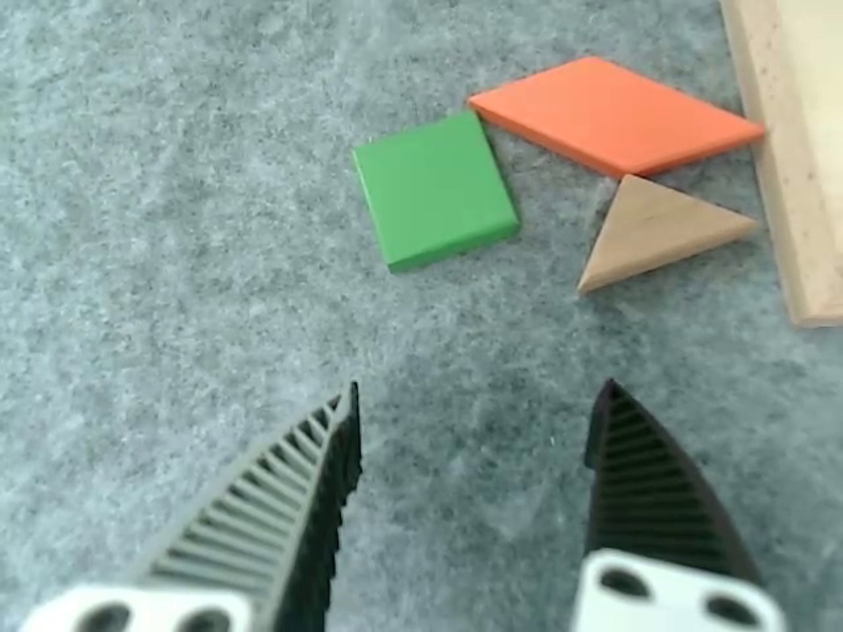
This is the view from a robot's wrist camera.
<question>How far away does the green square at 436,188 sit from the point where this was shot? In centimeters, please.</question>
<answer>~14.4cm</answer>
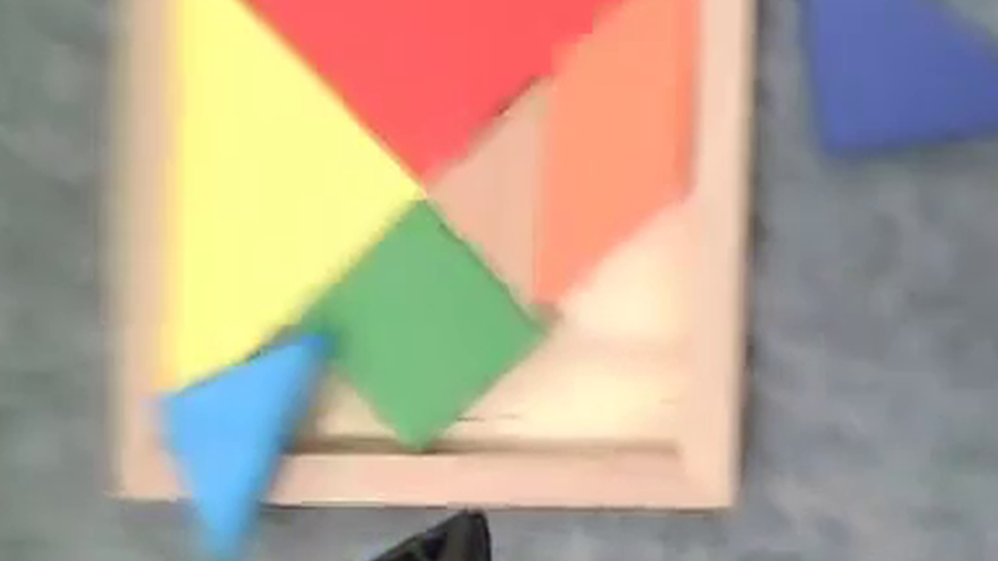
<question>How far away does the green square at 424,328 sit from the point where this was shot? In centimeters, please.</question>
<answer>~24.6cm</answer>
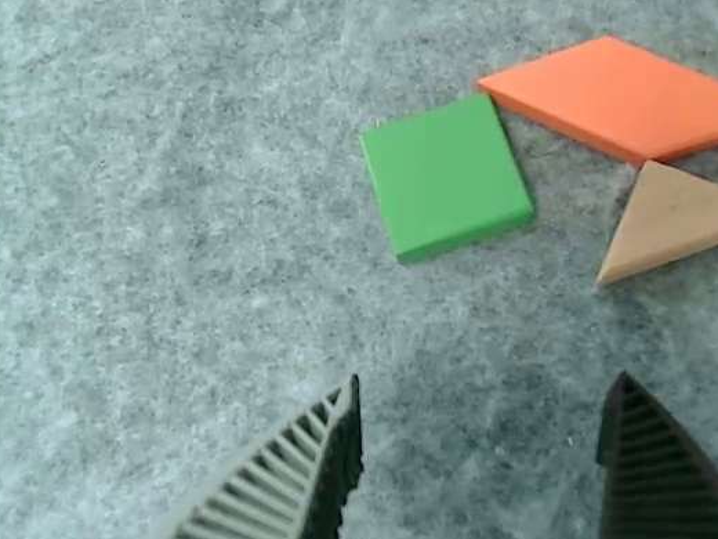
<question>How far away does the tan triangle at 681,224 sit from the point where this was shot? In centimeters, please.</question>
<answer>~13.7cm</answer>
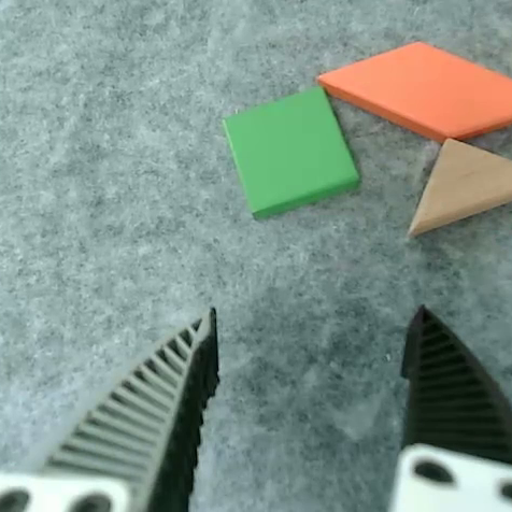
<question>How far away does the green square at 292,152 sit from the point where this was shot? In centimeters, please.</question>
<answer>~14.3cm</answer>
